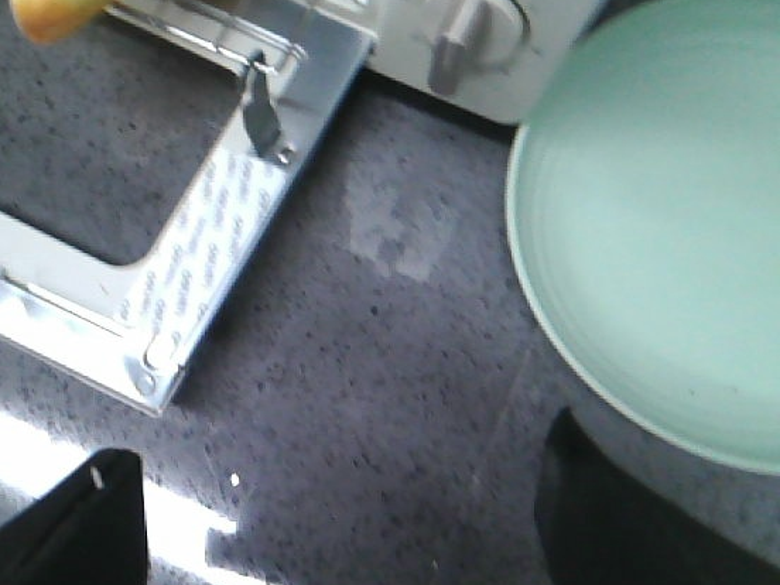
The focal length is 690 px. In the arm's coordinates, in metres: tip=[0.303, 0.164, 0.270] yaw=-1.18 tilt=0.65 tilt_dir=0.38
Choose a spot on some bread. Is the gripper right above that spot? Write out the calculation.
Bread: at (50, 10)
Where the gripper would land: (340, 504)
Gap right in the picture ~ -0.083 m
Gap up in the picture ~ 0.145 m
Picture right, in the arm's axes = (cos(yaw), sin(yaw)) = (cos(-1.18), sin(-1.18)) = (0.381, -0.925)
Picture up, in the arm's axes = (-sin(yaw), cos(yaw)) = (0.925, 0.381)
Move = gap right * picture right + gap up * picture up = -0.083 * (0.381, -0.925) + 0.145 * (0.925, 0.381) = (0.103, 0.132) m
Goal = tip + move = (0.303, 0.164) + (0.103, 0.132) = (0.406, 0.296) m
Length of the move = sqrt(0.103**2 + 0.132**2) = 0.167 m
Lined up (within 0.02 m)? 0.167 >= 0.02, so no
